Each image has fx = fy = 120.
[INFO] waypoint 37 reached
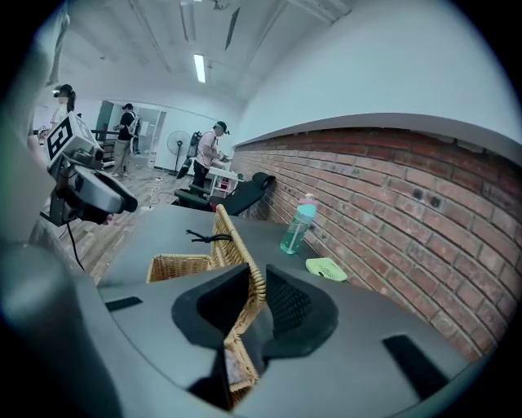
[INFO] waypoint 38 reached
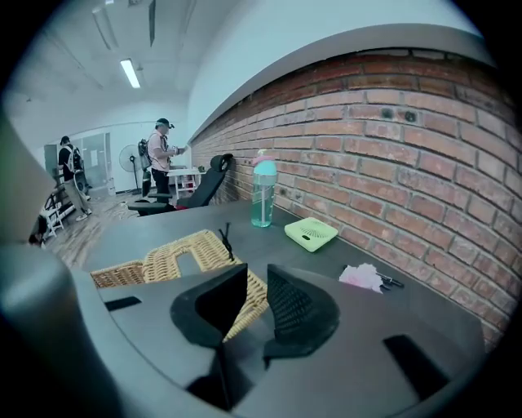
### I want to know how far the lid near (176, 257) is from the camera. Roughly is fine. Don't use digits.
twenty-eight centimetres

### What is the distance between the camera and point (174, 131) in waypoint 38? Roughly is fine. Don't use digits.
three hundred nine centimetres

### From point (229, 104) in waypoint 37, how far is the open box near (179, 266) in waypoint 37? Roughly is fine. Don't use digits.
four hundred ninety centimetres

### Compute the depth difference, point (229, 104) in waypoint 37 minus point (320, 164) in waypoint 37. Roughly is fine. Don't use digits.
two hundred seventy-six centimetres

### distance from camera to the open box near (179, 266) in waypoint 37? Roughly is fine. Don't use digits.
twenty-three centimetres

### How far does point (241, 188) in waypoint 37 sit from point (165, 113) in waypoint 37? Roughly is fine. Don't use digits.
four hundred fifty-one centimetres

